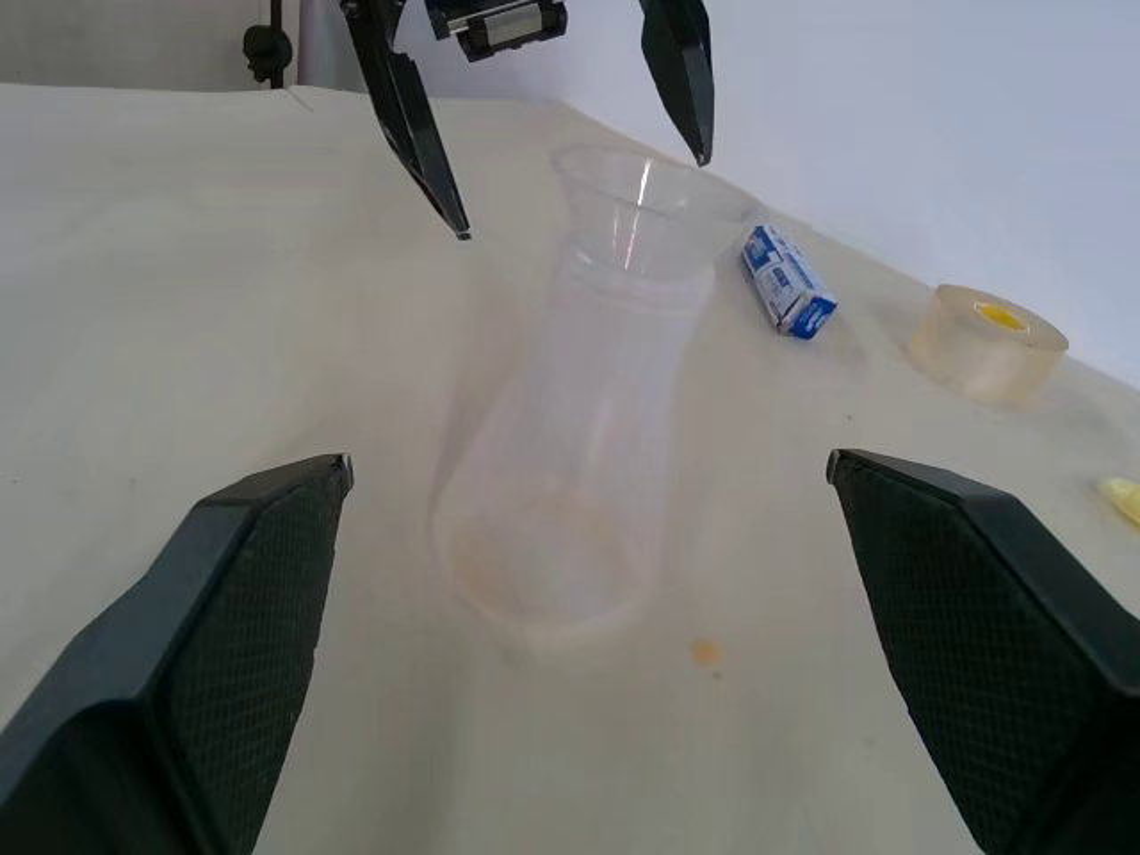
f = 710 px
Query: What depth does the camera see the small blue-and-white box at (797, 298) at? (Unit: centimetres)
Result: 48.4 centimetres.
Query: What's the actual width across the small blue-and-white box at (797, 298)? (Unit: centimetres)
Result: 3.8 centimetres.
